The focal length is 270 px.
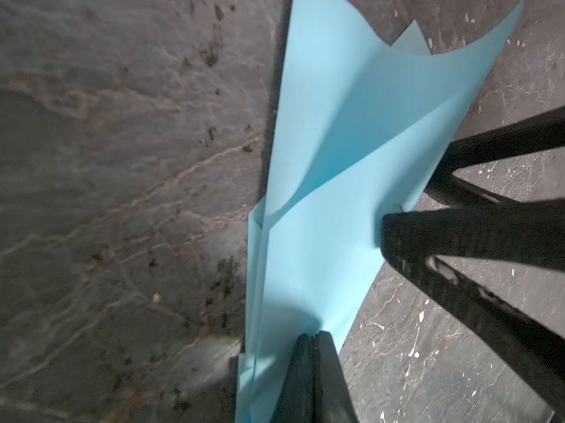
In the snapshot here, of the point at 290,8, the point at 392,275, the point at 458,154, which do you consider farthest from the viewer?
the point at 392,275

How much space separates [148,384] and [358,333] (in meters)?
0.076

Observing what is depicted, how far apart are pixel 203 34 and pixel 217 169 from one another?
31 mm

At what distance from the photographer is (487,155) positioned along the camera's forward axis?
9.0cm

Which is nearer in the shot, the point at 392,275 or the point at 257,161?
the point at 257,161

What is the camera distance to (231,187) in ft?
0.251

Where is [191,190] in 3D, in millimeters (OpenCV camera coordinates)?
(-23, -5, 72)

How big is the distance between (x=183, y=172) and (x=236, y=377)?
2.39 inches

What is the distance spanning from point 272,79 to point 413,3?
0.070 m

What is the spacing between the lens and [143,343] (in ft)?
0.242

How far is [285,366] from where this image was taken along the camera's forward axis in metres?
0.094

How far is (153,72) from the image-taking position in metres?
0.063

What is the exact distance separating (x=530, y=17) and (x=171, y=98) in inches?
8.35

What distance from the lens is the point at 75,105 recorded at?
59mm

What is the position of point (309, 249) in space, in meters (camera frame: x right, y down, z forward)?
(0.009, 0.012, 0.090)

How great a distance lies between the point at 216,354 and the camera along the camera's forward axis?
84mm

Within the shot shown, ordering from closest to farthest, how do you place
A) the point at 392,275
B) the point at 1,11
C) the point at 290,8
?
the point at 1,11
the point at 290,8
the point at 392,275

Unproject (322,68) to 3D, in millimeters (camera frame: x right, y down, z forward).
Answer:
(13, -41, 81)

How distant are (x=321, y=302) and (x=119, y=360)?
0.059 meters

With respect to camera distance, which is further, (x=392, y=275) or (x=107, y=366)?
(x=392, y=275)

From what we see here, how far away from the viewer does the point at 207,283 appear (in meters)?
0.079

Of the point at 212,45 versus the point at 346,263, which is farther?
the point at 346,263

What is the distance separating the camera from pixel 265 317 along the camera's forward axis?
0.089 meters
